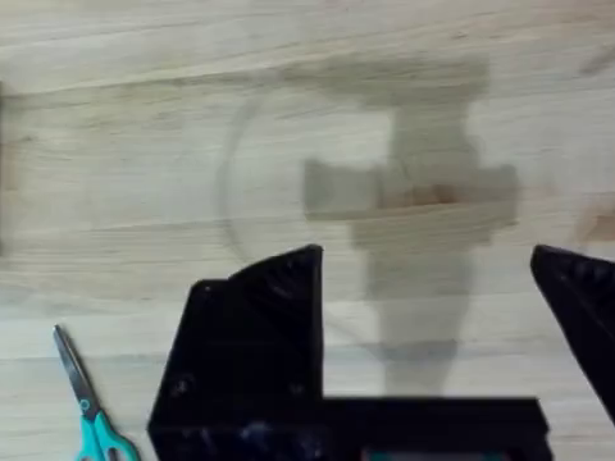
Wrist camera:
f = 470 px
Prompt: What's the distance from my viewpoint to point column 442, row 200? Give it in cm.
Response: 43.7

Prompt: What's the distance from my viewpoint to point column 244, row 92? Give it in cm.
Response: 44.1

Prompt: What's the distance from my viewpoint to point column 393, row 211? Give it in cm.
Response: 44.5

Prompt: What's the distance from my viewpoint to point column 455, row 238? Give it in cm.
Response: 44.3

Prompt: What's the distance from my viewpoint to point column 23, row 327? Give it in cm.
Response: 51.7

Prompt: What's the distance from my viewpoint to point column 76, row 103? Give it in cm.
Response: 46.3

